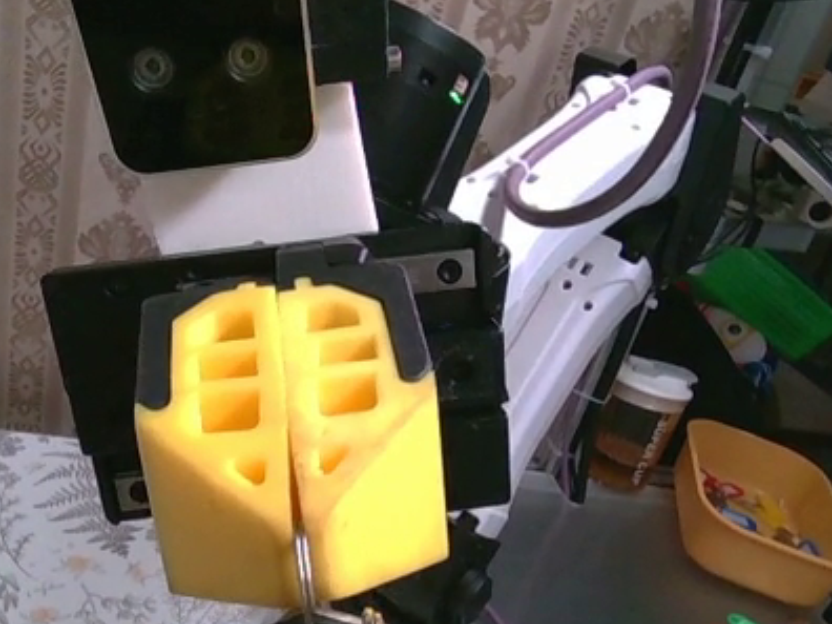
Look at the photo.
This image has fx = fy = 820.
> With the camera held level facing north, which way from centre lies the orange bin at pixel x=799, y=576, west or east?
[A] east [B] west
A
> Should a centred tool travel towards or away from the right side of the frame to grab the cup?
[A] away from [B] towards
B
